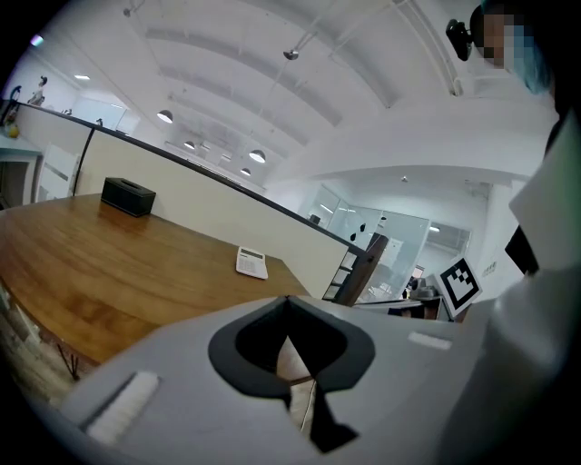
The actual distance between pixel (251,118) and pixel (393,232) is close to 4.9 metres.
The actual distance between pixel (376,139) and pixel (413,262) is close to 2.5 metres.
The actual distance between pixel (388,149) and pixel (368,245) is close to 1.4 metres.
